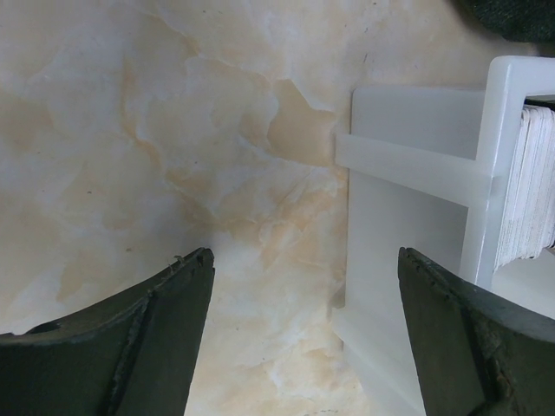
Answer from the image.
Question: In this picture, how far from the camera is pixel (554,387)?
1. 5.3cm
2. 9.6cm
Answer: 1.

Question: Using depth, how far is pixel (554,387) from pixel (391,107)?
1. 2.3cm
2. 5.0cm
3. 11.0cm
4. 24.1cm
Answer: 3.

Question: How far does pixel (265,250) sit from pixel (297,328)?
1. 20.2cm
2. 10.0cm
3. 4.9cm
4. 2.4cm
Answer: 3.

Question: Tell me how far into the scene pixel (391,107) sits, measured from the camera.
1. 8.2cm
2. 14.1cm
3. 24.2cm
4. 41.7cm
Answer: 2.

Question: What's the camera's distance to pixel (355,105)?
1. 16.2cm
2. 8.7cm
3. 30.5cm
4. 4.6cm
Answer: 1.

